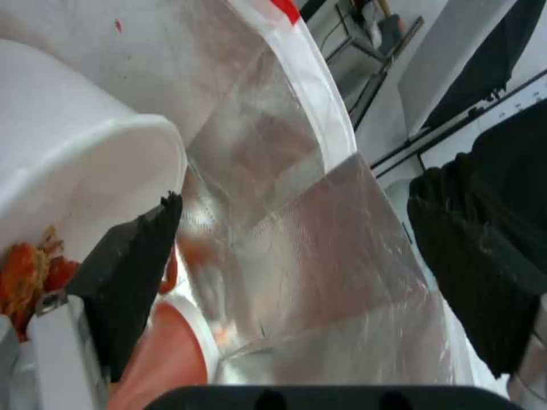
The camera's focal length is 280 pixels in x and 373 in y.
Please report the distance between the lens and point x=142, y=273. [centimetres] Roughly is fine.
Roughly 9 centimetres.
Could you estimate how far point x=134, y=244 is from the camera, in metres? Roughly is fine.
Roughly 0.09 metres.
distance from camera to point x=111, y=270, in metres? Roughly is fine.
Roughly 0.08 metres.
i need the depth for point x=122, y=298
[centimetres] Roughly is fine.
Roughly 8 centimetres.
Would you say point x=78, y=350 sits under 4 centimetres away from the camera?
No.
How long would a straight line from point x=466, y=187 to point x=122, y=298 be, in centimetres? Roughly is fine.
Roughly 86 centimetres.
